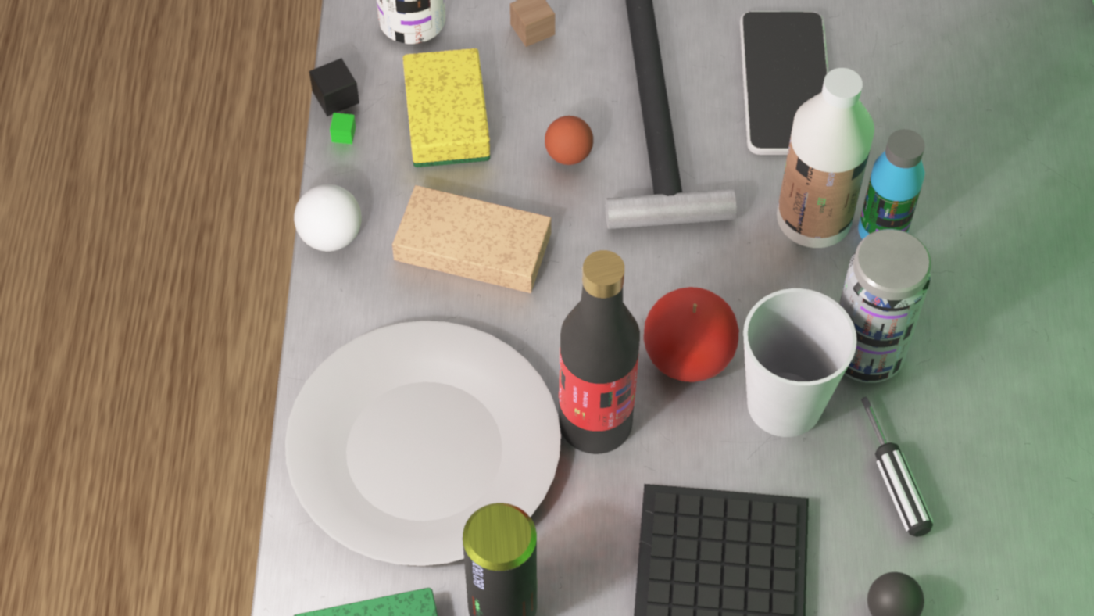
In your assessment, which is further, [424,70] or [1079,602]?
[424,70]

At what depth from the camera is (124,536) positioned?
2.36 metres

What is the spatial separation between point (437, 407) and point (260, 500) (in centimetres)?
87.8

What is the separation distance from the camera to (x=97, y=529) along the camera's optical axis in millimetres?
2367

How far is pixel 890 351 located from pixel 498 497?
333mm

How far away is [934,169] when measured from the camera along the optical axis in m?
1.70

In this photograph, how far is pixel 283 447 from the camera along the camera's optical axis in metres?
1.55

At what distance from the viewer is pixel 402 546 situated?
1.49 m

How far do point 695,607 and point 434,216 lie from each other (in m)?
0.41

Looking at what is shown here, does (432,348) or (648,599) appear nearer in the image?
(648,599)

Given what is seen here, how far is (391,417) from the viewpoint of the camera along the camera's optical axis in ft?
5.12

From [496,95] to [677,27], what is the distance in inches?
7.24

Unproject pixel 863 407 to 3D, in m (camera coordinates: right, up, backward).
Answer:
(0.258, -0.081, -1.573)

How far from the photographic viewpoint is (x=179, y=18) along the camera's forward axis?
2791 mm

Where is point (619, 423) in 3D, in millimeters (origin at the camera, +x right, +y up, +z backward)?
(57, -91, -1516)

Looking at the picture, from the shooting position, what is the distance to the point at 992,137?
171.6 centimetres

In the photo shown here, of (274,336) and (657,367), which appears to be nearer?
(657,367)
